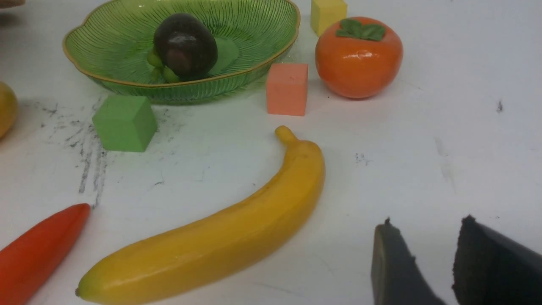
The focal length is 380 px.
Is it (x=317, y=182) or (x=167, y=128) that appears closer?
(x=317, y=182)

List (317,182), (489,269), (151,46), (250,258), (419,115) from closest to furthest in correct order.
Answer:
1. (489,269)
2. (250,258)
3. (317,182)
4. (419,115)
5. (151,46)

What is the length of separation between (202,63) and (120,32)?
0.153 metres

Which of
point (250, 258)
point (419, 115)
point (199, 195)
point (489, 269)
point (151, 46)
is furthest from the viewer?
point (151, 46)

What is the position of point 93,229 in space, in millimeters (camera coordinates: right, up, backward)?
(-131, -49, -272)

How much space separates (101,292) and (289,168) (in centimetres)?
13.3

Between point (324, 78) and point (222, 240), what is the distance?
0.639 ft

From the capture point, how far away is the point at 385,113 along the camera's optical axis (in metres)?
0.352

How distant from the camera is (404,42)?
0.444 metres

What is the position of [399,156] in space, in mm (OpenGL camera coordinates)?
(97, 3, -311)

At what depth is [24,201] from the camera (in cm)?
29.4

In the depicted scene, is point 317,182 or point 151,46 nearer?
point 317,182

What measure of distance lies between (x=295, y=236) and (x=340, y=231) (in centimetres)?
3.0

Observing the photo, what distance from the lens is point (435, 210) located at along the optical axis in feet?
0.886

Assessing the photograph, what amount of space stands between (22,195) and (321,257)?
9.20 inches

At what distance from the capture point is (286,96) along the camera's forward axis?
34.2cm

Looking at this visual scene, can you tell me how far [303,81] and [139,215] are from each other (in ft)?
0.568

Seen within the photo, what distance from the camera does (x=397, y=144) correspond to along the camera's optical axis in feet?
1.051

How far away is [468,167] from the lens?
0.298 metres

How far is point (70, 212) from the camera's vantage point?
0.265m

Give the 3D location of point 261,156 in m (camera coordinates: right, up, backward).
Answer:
(-0.015, 0.002, -0.317)

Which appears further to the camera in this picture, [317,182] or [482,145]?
[482,145]

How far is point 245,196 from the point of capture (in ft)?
0.941
